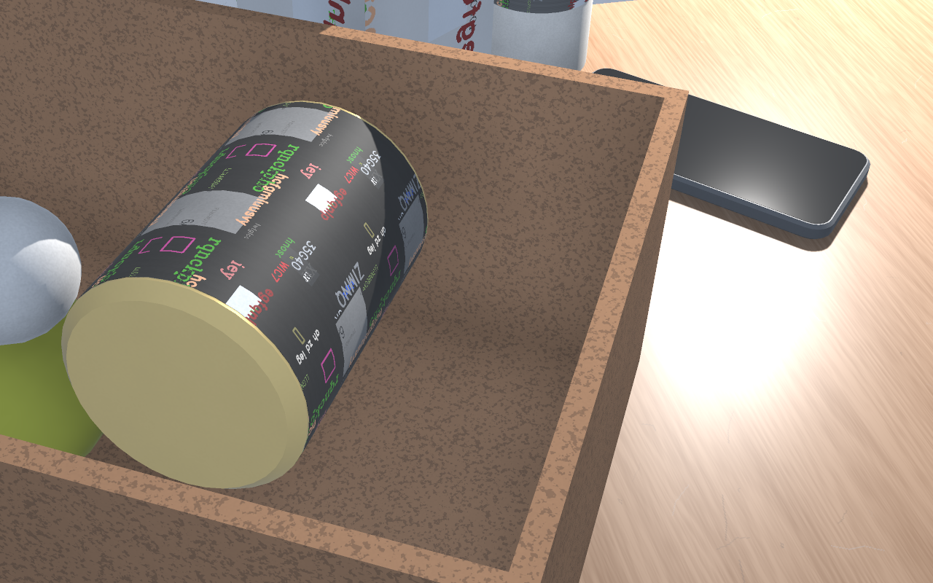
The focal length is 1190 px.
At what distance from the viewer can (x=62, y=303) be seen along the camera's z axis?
1.106ft

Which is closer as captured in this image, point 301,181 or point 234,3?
point 301,181

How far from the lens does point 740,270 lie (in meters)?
0.498

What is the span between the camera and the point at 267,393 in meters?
0.311

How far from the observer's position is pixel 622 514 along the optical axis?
0.400m

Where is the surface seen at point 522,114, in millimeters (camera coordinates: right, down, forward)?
(18, -58, 392)

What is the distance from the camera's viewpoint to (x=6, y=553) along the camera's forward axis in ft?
0.916

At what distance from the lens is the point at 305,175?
350mm

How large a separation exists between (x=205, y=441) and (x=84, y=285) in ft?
0.555

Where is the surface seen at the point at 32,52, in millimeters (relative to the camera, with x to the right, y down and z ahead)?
(-160, -88, 437)

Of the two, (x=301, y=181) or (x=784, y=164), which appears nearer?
(x=301, y=181)

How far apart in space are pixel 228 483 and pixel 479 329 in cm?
14.8

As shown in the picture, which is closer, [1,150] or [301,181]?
[301,181]

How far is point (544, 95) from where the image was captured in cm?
38.5

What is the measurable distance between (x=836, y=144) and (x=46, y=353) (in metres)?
0.370

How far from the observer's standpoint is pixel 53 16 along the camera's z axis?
0.424m

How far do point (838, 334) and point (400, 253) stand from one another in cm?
19.6

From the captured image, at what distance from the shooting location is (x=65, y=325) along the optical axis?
0.323 m

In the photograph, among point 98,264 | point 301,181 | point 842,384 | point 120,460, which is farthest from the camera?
point 98,264

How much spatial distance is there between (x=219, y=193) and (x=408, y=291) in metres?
0.133

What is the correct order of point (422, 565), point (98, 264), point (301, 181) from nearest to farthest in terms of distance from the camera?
1. point (422, 565)
2. point (301, 181)
3. point (98, 264)

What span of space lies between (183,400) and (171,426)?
0.012 m

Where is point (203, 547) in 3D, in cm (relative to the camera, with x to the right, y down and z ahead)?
(-5.6, 5.4, 25.2)
